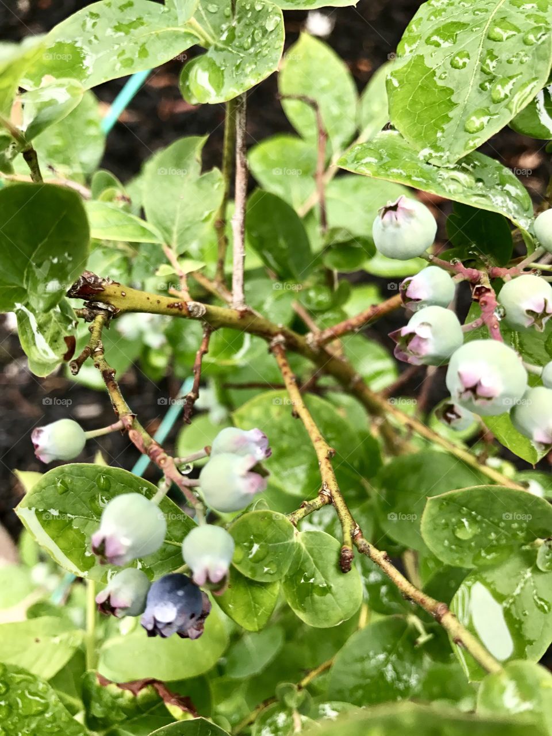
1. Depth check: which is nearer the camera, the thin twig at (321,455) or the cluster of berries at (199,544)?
cluster of berries
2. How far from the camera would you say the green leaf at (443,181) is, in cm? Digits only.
15.1
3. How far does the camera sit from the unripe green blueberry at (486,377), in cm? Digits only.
13.4
